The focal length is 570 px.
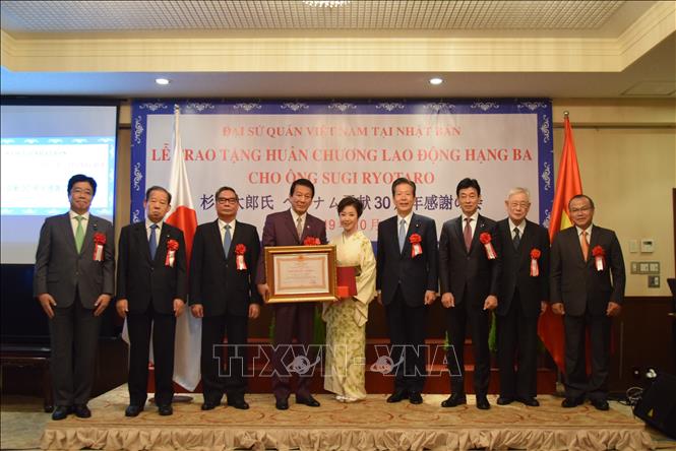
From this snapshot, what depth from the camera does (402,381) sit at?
13.5 ft

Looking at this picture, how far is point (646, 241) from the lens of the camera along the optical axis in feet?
19.6

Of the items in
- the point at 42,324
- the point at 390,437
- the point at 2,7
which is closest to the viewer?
the point at 390,437

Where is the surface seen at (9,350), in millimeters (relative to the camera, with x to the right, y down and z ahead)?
(-2857, 1092, 4961)

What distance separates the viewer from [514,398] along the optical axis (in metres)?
4.19

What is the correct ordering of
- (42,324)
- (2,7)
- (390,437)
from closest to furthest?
(390,437), (2,7), (42,324)

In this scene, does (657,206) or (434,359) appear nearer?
(434,359)

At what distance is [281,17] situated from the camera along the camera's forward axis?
4746 mm

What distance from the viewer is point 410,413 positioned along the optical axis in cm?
384

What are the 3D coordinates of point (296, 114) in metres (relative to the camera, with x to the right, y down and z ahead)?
(-0.42, -1.13, 5.77)

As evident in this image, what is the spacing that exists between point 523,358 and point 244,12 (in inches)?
136

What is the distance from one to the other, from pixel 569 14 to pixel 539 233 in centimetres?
188

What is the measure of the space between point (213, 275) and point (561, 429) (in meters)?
2.49

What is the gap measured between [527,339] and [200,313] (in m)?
2.33

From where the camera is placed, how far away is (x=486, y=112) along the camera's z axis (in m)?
5.75

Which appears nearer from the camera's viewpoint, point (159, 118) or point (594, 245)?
point (594, 245)

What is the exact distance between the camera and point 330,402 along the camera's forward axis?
4129 mm

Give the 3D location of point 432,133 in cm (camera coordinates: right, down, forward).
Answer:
(95, -92, 572)

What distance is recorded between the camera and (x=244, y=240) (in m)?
4.04

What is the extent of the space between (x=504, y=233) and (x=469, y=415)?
4.30 ft

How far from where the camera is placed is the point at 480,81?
5285 millimetres

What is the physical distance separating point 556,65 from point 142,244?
3776mm

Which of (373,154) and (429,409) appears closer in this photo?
(429,409)
